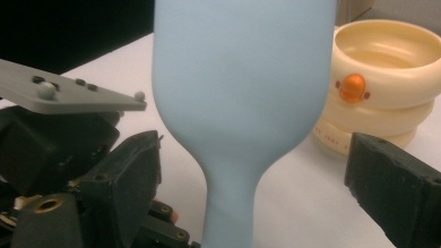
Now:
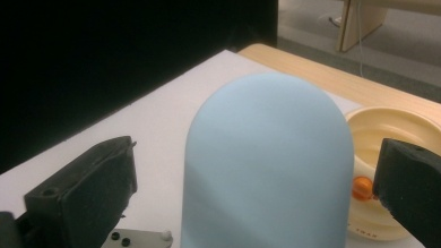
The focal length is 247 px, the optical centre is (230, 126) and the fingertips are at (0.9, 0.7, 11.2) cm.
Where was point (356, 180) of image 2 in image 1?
[347, 79]
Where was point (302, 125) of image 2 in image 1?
out of view
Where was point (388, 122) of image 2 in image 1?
[378, 41]
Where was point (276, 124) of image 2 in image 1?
out of view
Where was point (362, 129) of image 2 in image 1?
[350, 50]
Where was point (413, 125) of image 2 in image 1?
[404, 41]
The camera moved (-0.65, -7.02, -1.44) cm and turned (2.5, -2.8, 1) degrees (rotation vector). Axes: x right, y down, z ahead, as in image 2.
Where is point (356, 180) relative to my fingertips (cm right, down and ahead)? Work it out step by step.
In image 1: (347, 79)
Lens distortion: small
With the camera's turn undone = (347, 79) rotated by (-2.5, 2.8, -1) degrees = (360, 87)
Shift in y = 87 - 180 = -93 px
Pixels from centre = 87 - 126 = -39 px
Depth = (focal length · move down - pixels from centre · move ahead) / shift = (247 · (-7.02) - (-39) · (-1.44)) / (-93) = (-1733.94 - 56.16) / (-93) = -1790.1 / (-93) = 19.2 cm
Right of the camera = (x - centre x) · depth / focal length = (356 - 230) · 19.2 / 247 = 9.8 cm
Down from the camera = (y - centre y) · depth / focal length = (180 - 126) · 19.2 / 247 = 4.2 cm
Offset = (right, down, depth) - fingertips = (9.8, 4.2, 19.2) - (0.9, 0.7, 11.2) = (8.9, 3.5, 8.0) cm
Between the fingers? no
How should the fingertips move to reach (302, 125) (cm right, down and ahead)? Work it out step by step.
In image 1: out of view, so can't triangulate
Estimated depth ≈ 9.2 cm
Right of the camera = (x - centre x) · depth / focal length = (302 - 230) · 9.2 / 247 = 2.7 cm
Down from the camera = (y - centre y) · depth / focal length = (125 - 126) · 9.2 / 247 = 0.0 cm
Offset = (right, down, depth) - fingertips = (2.7, 0.0, 9.2) - (0.9, 0.7, 11.2) = (1.8, -0.7, -2.0) cm
Between the fingers? maybe
